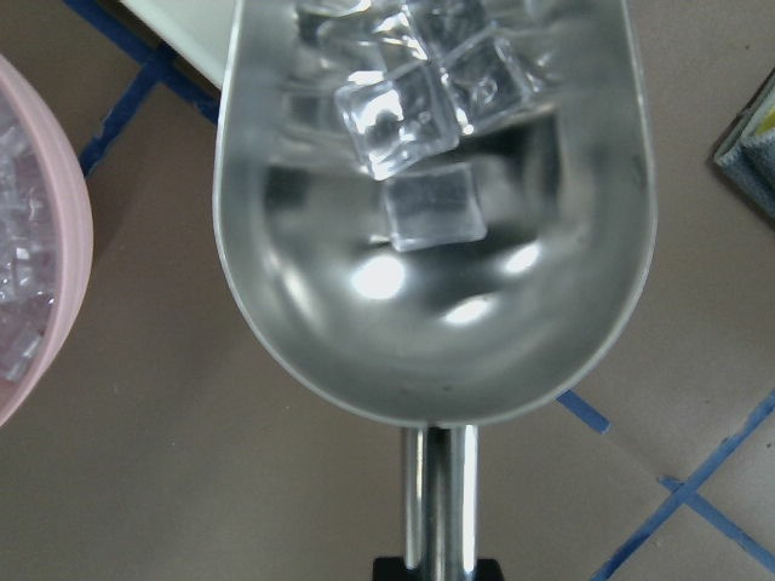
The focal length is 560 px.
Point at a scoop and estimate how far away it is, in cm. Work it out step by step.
Position in the image: (445, 339)
Edge pixels: (231, 290), (639, 290)
Size in the image = 639 - 231 = 408 px
Physical size ≈ 10.2 cm
Distance = focal length · physical size / size in the image = 560 · 10.2 / 408 = 14.0 cm
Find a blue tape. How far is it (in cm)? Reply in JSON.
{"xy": [574, 404], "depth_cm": 33.7}
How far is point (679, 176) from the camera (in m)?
0.312
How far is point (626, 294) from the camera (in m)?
0.141
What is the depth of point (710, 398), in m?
0.343
